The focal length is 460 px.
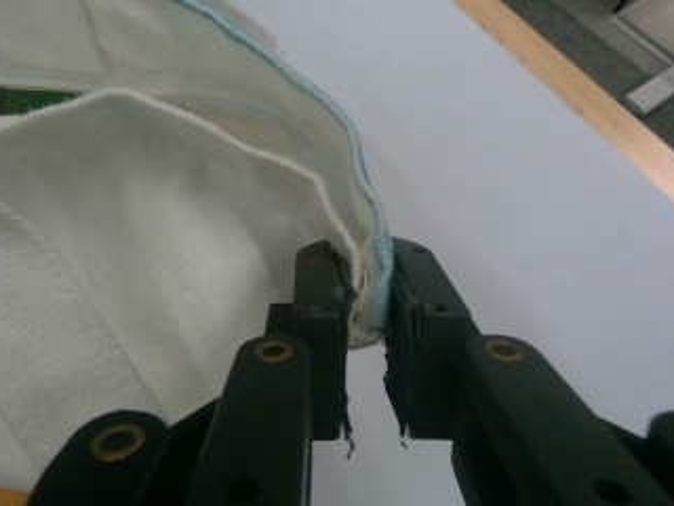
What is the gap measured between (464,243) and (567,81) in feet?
0.58

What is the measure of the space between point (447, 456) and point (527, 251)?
0.371ft

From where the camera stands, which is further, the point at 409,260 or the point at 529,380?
the point at 409,260

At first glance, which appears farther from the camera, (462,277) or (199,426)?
(462,277)

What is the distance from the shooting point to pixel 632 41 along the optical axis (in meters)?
1.36

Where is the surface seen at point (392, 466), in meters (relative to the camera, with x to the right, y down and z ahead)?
(0.023, 0.089, 0.190)

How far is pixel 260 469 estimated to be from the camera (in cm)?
4.9

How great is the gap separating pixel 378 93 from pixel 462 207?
8.7 cm

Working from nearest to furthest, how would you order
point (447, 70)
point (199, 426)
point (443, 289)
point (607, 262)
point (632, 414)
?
1. point (199, 426)
2. point (443, 289)
3. point (632, 414)
4. point (607, 262)
5. point (447, 70)

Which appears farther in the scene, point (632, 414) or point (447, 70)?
point (447, 70)

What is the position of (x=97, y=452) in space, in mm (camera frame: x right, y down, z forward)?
(-28, 23, 53)

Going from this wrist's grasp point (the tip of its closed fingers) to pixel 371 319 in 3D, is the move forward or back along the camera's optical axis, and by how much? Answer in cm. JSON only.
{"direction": "back", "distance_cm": 1.9}

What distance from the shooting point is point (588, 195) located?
26.6 centimetres

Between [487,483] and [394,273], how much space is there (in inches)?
1.71

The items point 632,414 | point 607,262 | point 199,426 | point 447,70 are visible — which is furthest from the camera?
point 447,70

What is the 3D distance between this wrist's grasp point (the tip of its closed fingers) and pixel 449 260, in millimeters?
134

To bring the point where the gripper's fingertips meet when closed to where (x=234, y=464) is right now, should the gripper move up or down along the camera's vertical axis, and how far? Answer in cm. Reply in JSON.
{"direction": "down", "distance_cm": 1.7}

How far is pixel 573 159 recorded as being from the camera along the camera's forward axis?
0.28 metres

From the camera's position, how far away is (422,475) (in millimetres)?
191

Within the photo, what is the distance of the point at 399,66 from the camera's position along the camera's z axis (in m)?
0.29

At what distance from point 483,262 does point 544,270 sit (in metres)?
0.03

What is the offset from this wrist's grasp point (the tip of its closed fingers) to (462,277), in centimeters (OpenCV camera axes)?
(5.8, 0.6, 12.0)

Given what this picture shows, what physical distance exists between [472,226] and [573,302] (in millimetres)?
63

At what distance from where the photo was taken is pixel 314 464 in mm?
186

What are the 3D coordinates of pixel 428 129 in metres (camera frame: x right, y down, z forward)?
(0.053, -0.072, 0.270)

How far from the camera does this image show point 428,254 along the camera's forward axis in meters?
0.10

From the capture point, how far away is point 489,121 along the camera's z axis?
27.9 cm
